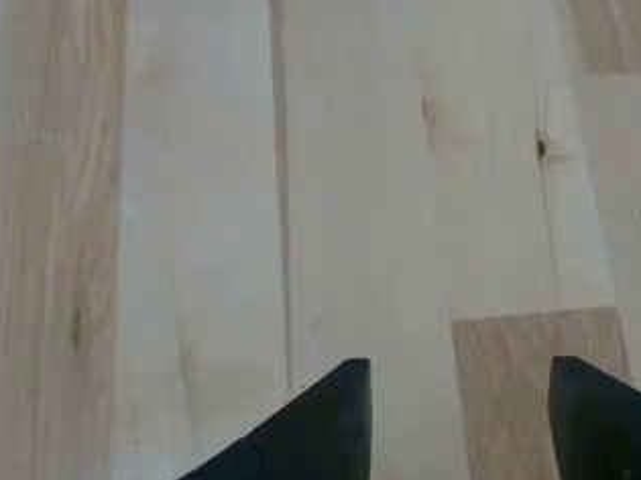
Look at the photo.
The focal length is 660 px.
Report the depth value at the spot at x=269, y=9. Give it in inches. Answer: 8.4 inches
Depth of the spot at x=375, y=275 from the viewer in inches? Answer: 7.1 inches
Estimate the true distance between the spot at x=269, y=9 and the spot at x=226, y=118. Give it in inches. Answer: 1.6 inches
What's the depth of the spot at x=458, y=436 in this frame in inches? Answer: 6.4 inches
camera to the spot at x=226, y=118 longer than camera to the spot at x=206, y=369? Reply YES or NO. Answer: YES
